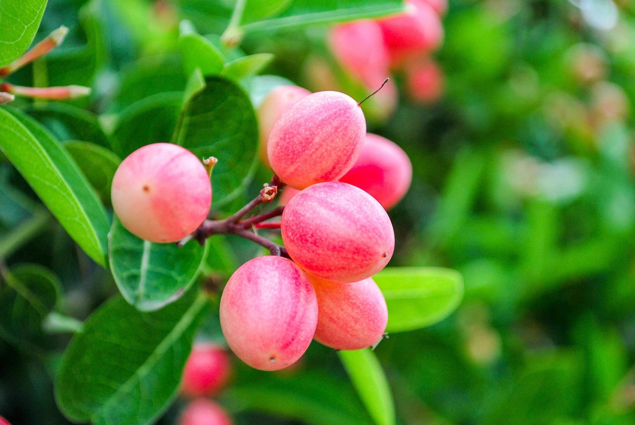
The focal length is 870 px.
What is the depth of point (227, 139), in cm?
17.9
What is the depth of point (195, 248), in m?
0.166
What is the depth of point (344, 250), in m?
0.143
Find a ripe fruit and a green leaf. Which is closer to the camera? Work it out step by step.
Ripe fruit: pixel (269, 312), depth ≈ 14.2 cm
Green leaf: pixel (221, 134), depth ≈ 17.8 cm
Comparison: 14.2 < 17.8
Closer: ripe fruit
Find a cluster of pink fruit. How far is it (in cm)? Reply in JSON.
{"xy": [307, 227], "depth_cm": 14.5}
